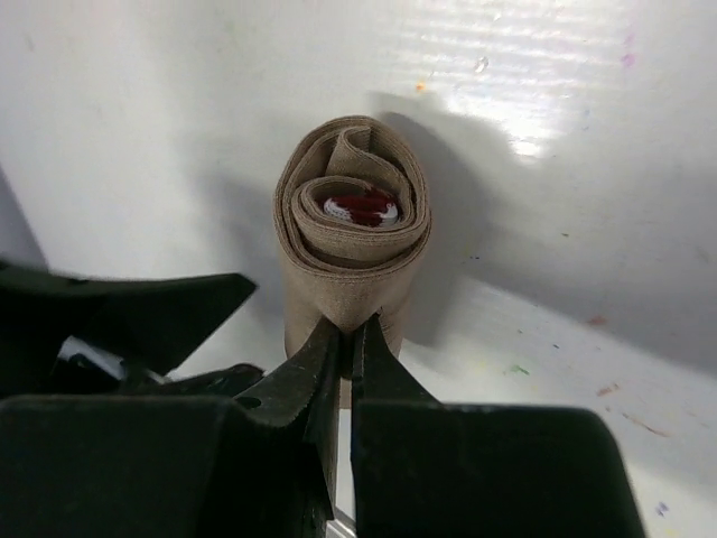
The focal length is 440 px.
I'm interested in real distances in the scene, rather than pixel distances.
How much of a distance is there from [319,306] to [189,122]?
0.488 ft

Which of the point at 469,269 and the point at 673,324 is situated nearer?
the point at 673,324

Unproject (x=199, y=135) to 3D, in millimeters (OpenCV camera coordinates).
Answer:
(-86, -67, 224)

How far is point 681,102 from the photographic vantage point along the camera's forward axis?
101 millimetres

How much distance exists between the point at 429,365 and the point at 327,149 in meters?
0.108

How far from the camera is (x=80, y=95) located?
287mm

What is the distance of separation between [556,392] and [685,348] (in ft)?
0.157

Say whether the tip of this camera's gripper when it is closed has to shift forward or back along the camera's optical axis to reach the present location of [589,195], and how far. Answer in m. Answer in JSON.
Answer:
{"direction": "back", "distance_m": 0.026}

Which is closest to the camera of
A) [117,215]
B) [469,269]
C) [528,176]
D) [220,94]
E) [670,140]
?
[670,140]

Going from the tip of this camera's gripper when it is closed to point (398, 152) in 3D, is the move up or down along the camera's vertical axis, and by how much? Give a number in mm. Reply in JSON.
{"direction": "up", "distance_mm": 55}

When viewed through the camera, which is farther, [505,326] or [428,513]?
[505,326]

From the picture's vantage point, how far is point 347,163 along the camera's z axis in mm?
138

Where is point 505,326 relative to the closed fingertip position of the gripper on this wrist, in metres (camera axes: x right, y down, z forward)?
(0.056, 0.004, 0.013)

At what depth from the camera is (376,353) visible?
4.07 inches

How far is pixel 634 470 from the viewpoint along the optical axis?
0.156 meters

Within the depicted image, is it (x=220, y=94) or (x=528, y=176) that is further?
(x=220, y=94)

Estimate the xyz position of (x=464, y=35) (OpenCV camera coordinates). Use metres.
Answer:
(0.028, -0.066, 0.124)

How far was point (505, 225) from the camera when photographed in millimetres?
144

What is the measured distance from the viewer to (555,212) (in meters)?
0.131

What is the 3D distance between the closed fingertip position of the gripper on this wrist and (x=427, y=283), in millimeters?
41

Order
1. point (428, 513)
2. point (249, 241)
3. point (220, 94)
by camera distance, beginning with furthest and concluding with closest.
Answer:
point (249, 241) → point (220, 94) → point (428, 513)

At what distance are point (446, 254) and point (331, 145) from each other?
0.058m

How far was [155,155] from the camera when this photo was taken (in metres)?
0.262

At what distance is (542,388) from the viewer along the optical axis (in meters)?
0.165

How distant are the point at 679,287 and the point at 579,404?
5.9 cm

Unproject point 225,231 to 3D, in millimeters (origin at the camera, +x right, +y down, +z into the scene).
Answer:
(-81, -20, 252)

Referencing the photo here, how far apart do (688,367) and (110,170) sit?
34.7cm
